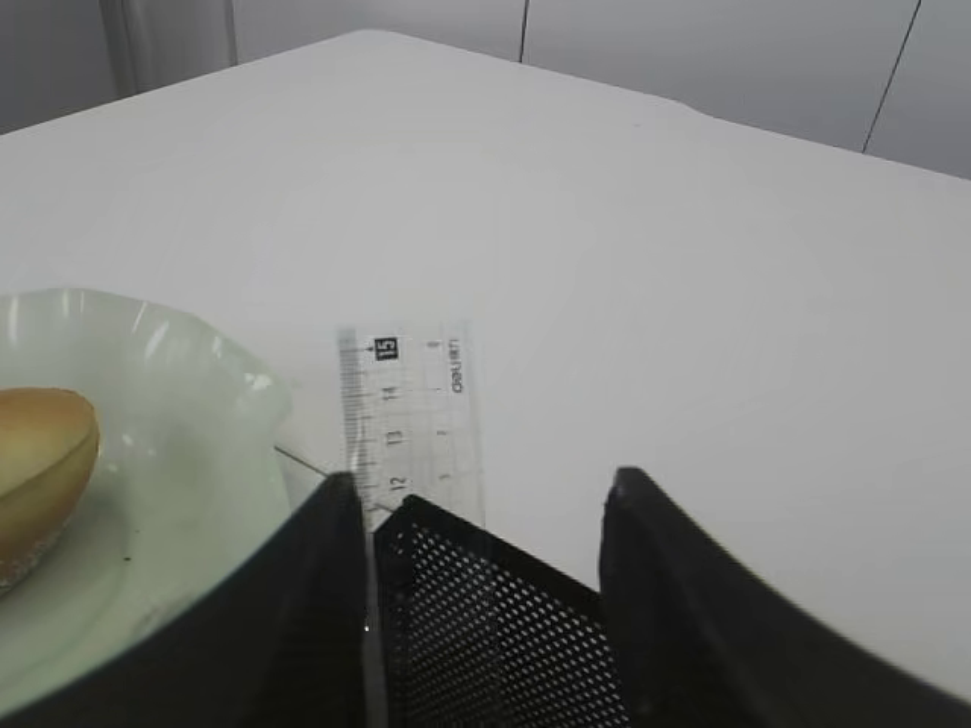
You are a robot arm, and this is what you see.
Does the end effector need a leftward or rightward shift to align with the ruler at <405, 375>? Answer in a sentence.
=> The ruler at <405, 375> is positioned to the gripper's left.
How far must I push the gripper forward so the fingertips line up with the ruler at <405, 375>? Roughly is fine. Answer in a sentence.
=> In the gripper's forward direction, the gap from the tips to the ruler at <405, 375> measures 4 centimetres.
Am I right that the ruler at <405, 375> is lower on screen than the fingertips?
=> No.
